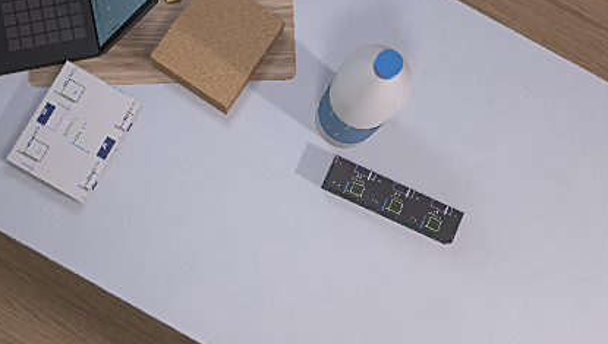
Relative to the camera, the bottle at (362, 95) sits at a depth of 93.9cm.
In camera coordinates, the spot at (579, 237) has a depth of 121.1cm.
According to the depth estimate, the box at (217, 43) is 113.7cm from the camera.
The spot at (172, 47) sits 112.9cm from the camera.
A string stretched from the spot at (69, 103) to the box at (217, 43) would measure 22.4cm.
